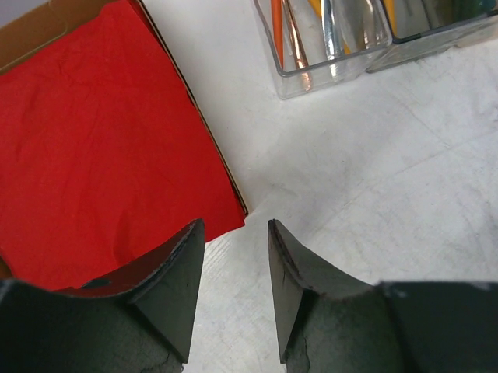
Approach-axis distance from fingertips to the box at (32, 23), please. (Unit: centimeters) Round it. 16 centimeters in the pointing direction.
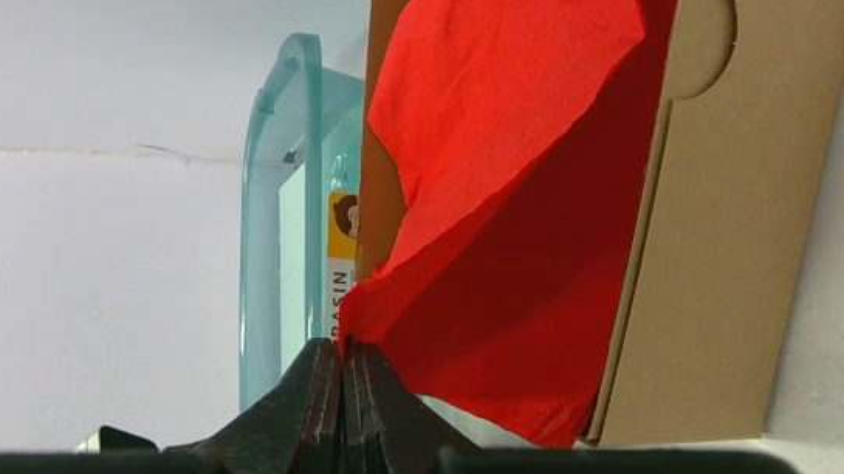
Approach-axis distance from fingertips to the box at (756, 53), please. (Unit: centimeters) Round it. 5 centimeters in the pointing direction.
